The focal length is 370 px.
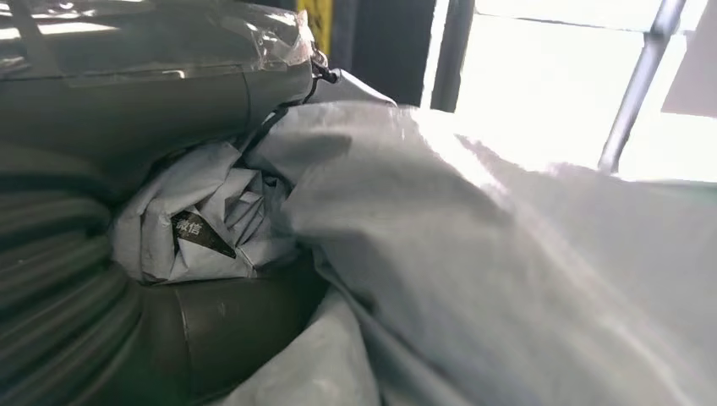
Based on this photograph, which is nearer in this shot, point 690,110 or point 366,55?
point 366,55

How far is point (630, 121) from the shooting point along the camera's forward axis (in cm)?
214.4

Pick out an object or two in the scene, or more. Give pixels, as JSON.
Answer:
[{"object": "grey film", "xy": [203, 224]}]

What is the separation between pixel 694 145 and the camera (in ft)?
7.014

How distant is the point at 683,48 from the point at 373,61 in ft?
8.096

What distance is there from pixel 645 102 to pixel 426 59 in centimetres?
249.2

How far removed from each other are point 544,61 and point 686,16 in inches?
25.89

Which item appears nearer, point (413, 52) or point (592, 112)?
point (413, 52)

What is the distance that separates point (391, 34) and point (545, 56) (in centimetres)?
224.4

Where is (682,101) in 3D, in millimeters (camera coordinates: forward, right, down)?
(2021, 1811, -588)

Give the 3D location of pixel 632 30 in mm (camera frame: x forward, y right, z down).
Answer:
(1946, 1474, -946)

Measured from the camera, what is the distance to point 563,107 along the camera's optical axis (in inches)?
85.84

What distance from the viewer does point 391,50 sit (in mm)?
231

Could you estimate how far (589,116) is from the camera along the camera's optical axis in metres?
2.182

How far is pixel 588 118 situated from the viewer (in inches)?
86.29

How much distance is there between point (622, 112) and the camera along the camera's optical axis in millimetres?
2151

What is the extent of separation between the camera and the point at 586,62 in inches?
80.76
